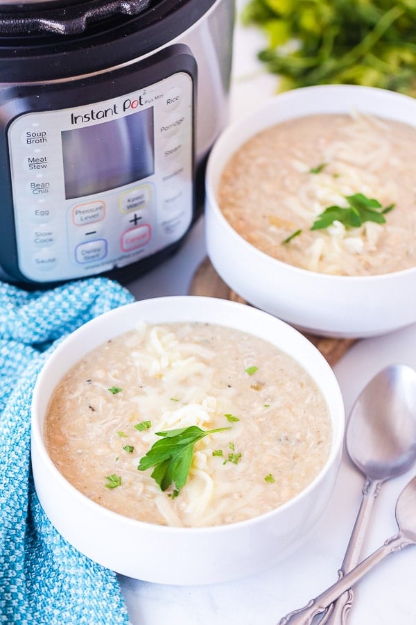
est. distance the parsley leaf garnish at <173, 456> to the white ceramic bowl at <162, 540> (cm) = 4.5
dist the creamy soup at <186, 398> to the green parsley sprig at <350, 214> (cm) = 15.3
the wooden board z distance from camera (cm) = 79.0
